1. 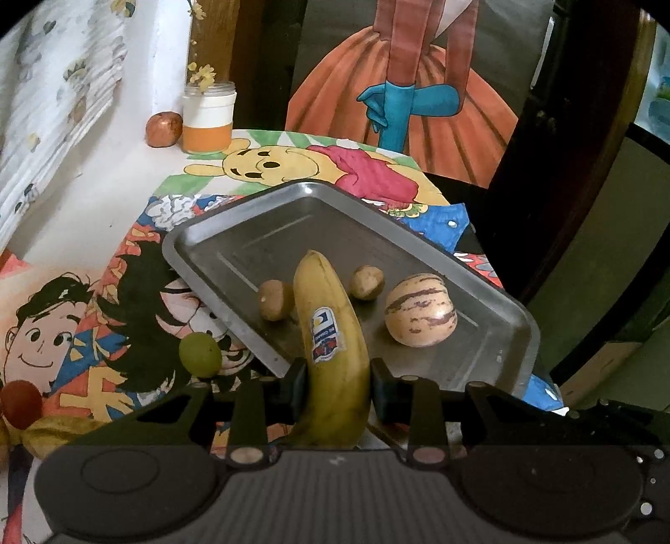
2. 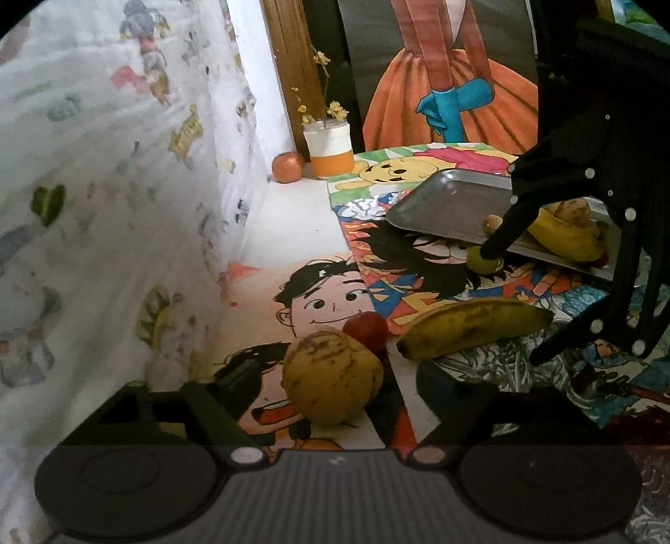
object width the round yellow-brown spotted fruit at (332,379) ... 0.050 metres
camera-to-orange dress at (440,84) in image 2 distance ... 0.693 metres
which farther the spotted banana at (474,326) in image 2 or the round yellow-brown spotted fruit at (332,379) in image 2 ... the spotted banana
